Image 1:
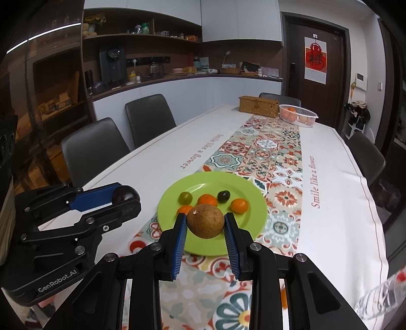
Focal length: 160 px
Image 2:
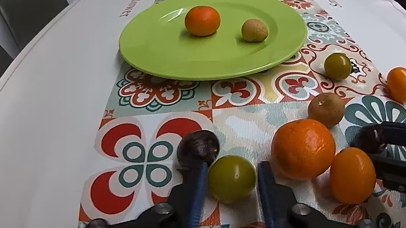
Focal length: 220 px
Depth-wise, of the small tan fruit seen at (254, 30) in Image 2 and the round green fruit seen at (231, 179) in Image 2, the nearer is the round green fruit.
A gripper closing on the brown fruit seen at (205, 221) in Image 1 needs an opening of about 0.027 m.
